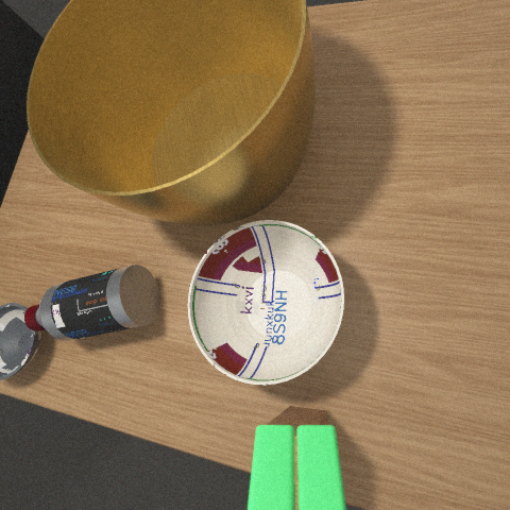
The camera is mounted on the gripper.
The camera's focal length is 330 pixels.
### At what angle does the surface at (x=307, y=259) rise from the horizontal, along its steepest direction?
Approximately 52 degrees

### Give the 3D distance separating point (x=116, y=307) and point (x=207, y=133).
Approximately 0.234 m

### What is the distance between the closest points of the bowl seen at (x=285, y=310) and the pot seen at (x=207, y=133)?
Approximately 0.016 m

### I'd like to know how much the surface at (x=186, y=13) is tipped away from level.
Approximately 81 degrees

